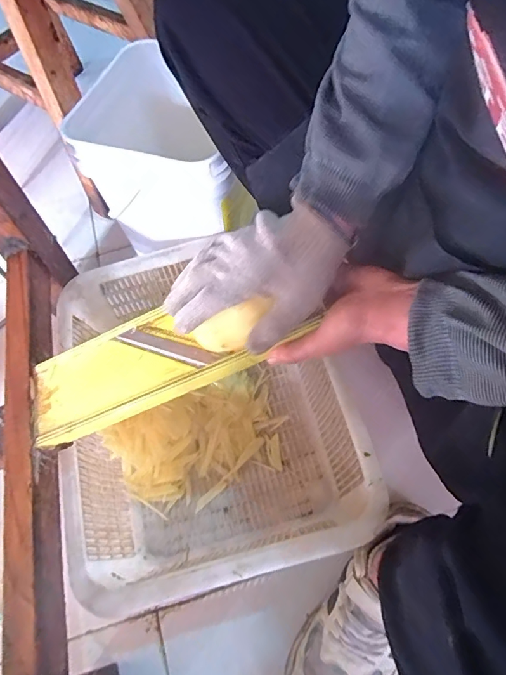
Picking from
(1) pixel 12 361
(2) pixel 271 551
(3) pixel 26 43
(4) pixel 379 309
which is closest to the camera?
(4) pixel 379 309

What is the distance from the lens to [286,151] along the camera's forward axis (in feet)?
1.456

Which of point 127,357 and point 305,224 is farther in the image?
point 127,357

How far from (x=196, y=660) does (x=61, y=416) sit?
32.8 centimetres

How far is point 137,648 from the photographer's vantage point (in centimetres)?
54.1

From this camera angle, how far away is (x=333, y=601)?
494 millimetres

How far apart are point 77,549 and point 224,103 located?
49.3cm

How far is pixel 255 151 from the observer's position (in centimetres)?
46.3

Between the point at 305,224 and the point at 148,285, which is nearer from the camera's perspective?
the point at 305,224

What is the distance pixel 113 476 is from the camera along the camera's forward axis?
0.609 meters

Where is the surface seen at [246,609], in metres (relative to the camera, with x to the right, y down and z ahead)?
(-0.008, 0.331, 0.545)

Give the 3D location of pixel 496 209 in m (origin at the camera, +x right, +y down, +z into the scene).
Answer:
(0.151, -0.080, 0.279)

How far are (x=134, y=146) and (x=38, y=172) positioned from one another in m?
0.332

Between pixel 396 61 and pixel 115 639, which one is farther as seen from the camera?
pixel 115 639

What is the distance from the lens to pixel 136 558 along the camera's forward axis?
22.66 inches

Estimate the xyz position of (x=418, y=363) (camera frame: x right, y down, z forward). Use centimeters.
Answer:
(12.3, 1.9, 33.3)

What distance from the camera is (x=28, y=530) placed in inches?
17.04

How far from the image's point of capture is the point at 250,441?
63.6cm

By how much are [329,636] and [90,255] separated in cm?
70.8

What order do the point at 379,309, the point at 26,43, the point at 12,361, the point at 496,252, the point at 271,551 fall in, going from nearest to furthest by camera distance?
1. the point at 496,252
2. the point at 379,309
3. the point at 271,551
4. the point at 12,361
5. the point at 26,43

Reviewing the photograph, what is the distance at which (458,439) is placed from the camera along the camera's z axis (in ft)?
1.217

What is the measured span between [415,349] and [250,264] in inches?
5.86

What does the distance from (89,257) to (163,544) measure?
1.706 ft
